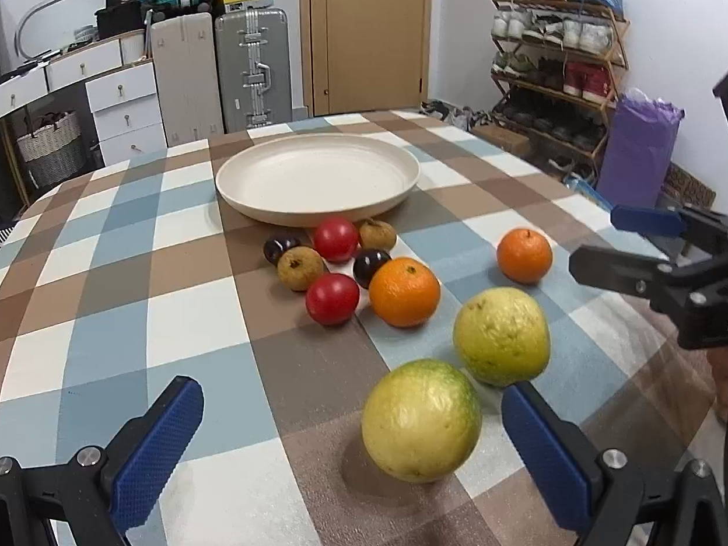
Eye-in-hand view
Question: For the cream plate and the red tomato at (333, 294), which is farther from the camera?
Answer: The cream plate.

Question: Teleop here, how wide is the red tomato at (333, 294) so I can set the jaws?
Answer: 3.7 cm.

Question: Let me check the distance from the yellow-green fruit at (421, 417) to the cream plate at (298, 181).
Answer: 35.6 cm.

